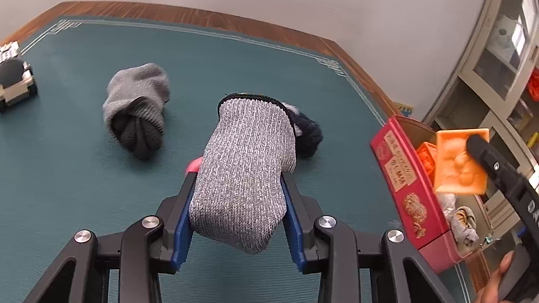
<question>will need to grip the grey sock @ (x=238, y=203), how wide is it
Use m. Tell me briefly.</question>
<answer>Side to side, the width of the grey sock @ (x=238, y=203) is about 0.038 m.</answer>
<question>What's the distance from my viewpoint to the grey sock @ (x=238, y=203) (m)? Tell me briefly.</question>
<answer>Looking through the camera, the grey sock @ (x=238, y=203) is about 0.089 m away.</answer>
